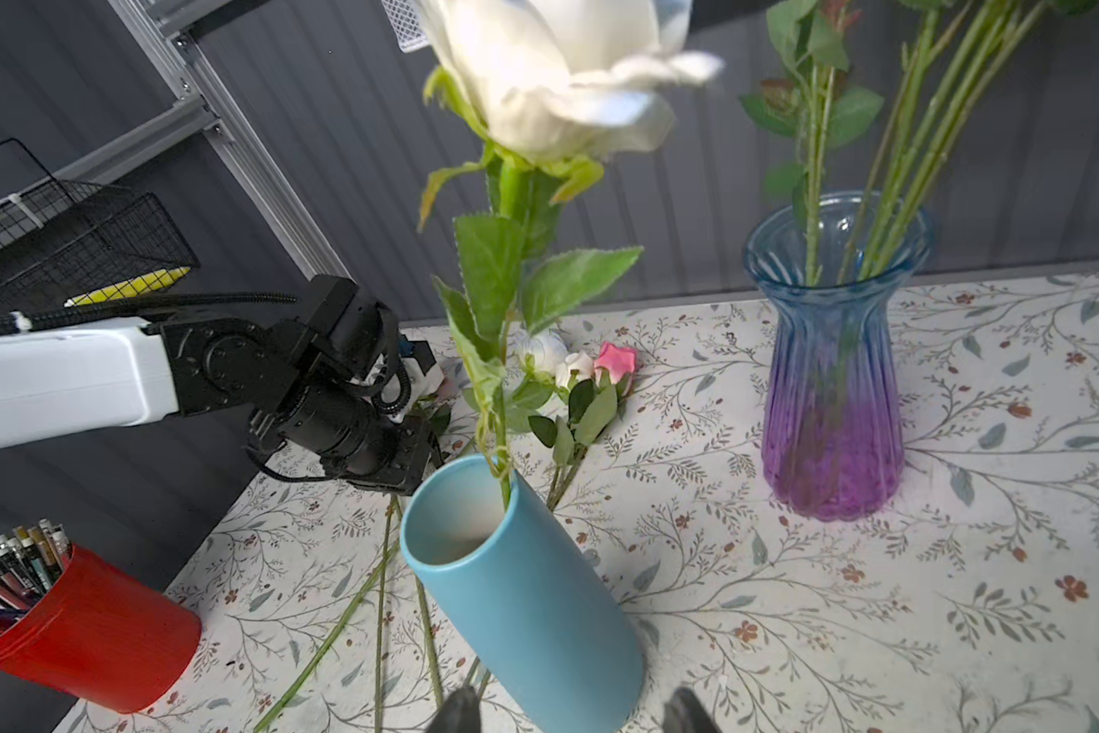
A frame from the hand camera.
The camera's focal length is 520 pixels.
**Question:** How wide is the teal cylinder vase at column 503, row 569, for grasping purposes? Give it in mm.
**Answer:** about 77 mm

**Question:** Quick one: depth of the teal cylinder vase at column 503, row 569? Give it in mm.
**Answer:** about 256 mm

